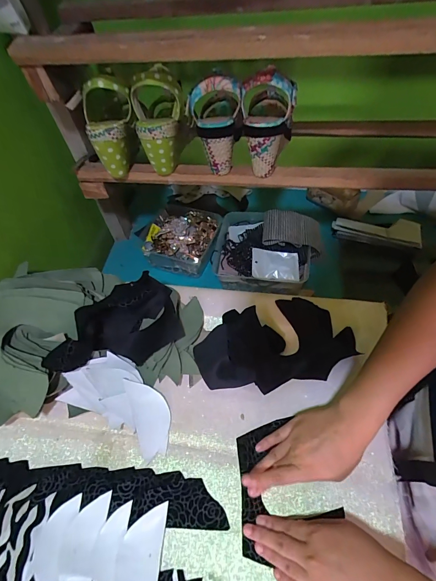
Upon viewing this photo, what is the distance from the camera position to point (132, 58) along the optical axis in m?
0.419

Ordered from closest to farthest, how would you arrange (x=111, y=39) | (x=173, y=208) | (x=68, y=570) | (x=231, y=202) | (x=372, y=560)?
1. (x=372, y=560)
2. (x=68, y=570)
3. (x=111, y=39)
4. (x=173, y=208)
5. (x=231, y=202)

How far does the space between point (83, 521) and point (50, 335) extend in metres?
0.247

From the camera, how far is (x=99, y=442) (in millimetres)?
428

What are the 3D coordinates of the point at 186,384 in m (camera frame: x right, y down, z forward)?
(-0.046, 0.137, 0.459)

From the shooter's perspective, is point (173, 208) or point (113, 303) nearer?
point (113, 303)

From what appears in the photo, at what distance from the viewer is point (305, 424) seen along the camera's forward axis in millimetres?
374

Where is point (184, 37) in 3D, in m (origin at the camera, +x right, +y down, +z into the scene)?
(-0.041, -0.315, 0.394)

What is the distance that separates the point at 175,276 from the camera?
742 mm

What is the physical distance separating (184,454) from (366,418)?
0.228 m

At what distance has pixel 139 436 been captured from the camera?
421mm

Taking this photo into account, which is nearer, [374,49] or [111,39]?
[374,49]

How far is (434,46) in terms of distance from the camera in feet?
1.180

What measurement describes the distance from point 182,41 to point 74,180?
38.4 centimetres

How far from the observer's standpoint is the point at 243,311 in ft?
1.655

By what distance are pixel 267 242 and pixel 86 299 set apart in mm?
378

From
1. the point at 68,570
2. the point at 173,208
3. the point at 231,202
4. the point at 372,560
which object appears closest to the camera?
the point at 372,560

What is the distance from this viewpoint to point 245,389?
1.483 ft

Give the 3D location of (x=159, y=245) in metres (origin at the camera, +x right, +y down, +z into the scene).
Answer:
(-0.130, -0.102, 0.711)

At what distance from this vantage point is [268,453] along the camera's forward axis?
393 millimetres

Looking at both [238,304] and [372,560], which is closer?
[372,560]

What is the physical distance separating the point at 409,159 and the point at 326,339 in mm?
613

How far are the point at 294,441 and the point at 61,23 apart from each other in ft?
2.560
